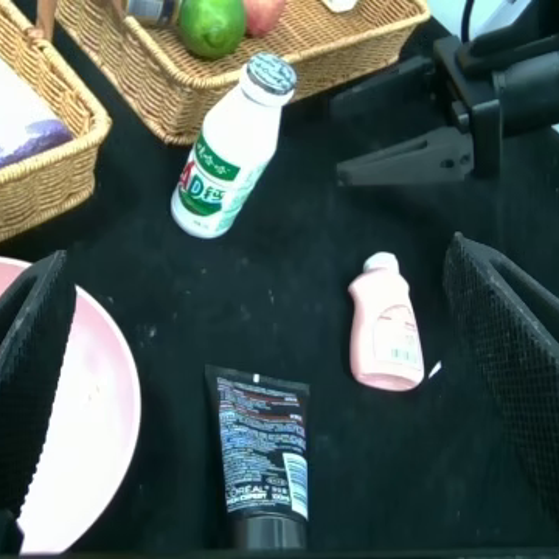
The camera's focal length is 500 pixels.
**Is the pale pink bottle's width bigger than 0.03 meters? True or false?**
True

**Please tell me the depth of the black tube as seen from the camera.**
0.291 meters

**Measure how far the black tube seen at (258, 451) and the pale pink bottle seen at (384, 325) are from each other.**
0.144 meters

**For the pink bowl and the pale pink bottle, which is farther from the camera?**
The pale pink bottle

